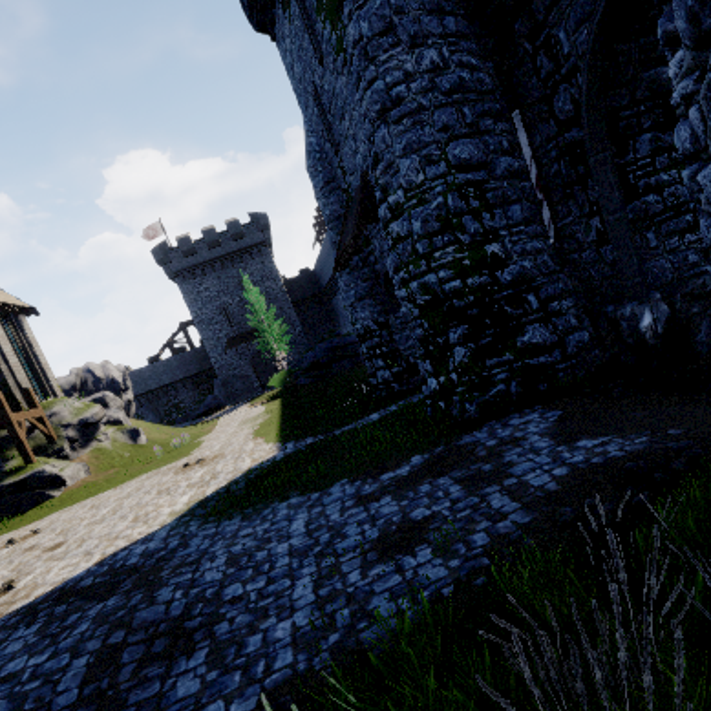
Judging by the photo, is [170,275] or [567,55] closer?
[567,55]

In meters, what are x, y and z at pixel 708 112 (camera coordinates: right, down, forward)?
(2.15, -1.46, 3.55)

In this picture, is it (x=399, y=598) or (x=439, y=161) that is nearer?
(x=399, y=598)

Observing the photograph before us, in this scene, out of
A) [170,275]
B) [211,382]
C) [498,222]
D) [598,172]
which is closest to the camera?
[598,172]

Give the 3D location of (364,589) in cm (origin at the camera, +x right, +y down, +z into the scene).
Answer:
(11, 269, 642)

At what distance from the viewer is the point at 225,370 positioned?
2499 inches

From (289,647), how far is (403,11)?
12374 millimetres

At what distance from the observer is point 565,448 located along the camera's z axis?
8552 millimetres

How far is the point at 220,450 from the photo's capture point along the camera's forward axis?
21.6 m

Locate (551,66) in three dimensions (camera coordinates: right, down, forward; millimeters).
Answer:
(4088, -5860, 12548)

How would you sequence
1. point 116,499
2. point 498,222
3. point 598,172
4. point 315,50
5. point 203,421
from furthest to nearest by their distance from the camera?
1. point 203,421
2. point 116,499
3. point 315,50
4. point 498,222
5. point 598,172

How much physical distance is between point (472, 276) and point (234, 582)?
25.6 ft

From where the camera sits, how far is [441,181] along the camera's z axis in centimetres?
1271

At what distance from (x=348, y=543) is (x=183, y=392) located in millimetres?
61241

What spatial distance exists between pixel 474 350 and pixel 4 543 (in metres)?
15.7

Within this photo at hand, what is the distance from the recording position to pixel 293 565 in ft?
26.5

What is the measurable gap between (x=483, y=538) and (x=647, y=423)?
3886 millimetres

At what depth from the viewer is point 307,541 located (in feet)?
29.1

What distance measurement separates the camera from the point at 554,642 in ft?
13.3

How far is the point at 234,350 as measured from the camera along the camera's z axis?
63.6m

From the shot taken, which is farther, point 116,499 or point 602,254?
point 116,499

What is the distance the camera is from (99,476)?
2661 cm

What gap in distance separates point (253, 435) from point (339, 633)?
17255 mm
